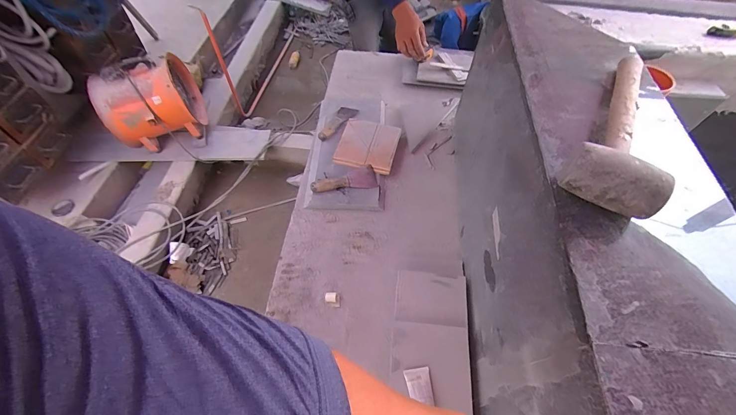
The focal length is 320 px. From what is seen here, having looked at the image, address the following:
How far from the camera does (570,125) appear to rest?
18.61 inches

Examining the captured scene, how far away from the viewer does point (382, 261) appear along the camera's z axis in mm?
808

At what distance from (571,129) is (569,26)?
318mm

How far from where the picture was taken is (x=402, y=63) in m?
1.204

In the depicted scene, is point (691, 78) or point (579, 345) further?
point (691, 78)

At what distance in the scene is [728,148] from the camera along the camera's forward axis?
0.817m

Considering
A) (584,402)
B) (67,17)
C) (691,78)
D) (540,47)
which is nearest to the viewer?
(584,402)

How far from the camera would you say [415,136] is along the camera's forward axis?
41.59 inches

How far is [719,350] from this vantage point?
0.995 feet

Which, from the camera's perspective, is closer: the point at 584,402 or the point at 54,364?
the point at 54,364

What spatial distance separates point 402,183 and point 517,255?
1.645 feet

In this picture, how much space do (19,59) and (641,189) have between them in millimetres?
2518

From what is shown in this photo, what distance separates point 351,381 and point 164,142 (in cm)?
192.4

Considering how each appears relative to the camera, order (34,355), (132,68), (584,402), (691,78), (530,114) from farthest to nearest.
(132,68)
(691,78)
(530,114)
(584,402)
(34,355)

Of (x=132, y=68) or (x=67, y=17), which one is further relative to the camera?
(x=67, y=17)

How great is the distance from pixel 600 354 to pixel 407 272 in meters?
0.466

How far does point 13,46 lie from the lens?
1.598 m

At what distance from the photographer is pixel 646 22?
709mm

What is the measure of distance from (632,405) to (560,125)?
1.157ft

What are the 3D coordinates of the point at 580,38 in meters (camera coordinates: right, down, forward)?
(0.402, -0.320, 0.612)

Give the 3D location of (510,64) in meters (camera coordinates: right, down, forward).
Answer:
(0.260, -0.261, 0.593)

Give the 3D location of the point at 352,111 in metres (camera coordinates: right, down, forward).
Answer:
(-0.051, -0.320, 1.087)

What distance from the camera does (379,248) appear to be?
829 mm
